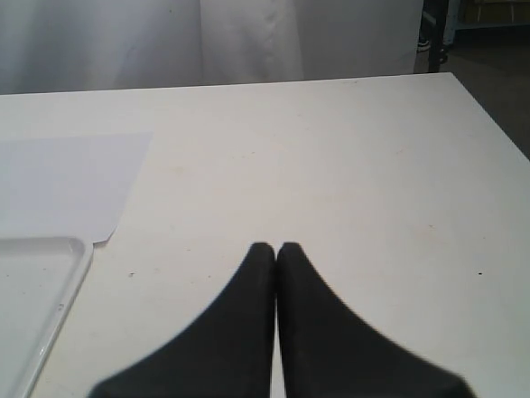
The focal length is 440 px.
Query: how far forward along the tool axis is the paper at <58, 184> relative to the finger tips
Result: 0.346 m.
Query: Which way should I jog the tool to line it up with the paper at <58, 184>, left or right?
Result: It's left for the paper at <58, 184>.
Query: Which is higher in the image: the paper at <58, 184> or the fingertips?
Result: In the image, the paper at <58, 184> appears higher than the fingertips.
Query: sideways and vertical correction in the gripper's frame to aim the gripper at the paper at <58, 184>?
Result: It's 0.222 m to the left and 0.101 m down.
